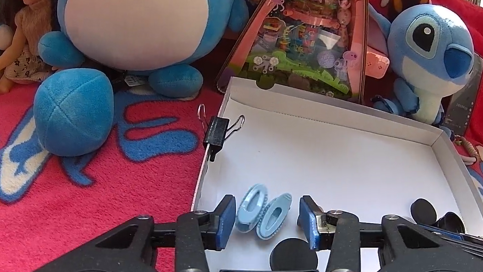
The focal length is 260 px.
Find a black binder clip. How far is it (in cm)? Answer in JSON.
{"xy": [218, 131], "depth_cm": 19.8}
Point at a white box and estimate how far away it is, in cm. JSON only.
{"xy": [365, 161], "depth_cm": 26.4}
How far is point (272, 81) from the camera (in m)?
0.286
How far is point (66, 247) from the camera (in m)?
0.125
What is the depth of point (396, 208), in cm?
22.7
